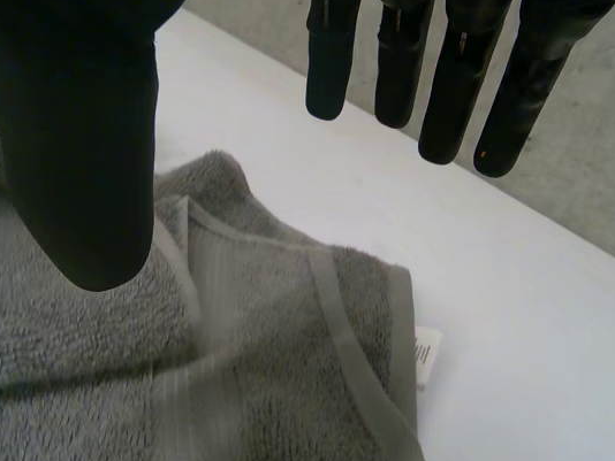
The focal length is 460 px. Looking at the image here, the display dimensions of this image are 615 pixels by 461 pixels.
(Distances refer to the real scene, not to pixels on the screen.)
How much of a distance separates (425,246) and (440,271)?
0.04m

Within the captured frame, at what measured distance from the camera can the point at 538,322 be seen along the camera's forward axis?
44.3 cm

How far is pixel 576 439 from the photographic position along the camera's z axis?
0.35 metres

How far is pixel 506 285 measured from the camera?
47.2 cm

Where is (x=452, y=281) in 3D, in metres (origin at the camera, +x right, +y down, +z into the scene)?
(0.147, 0.052, 0.456)

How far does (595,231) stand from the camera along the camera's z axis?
1.907ft

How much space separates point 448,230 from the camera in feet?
1.71

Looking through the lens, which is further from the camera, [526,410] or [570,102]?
[570,102]

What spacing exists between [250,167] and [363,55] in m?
0.31

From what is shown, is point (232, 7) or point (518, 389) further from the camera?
point (232, 7)

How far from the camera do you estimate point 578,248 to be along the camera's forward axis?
0.56m

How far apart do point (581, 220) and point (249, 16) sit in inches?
24.81

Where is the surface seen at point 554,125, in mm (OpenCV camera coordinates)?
(321, -136, 578)

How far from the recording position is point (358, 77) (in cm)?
71.8

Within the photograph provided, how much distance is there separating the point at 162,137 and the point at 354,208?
23.0cm

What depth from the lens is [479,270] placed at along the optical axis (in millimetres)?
479

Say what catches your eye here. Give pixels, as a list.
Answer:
- small white label (427, 358)
- towel (73, 359)

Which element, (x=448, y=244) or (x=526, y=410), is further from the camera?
(x=448, y=244)
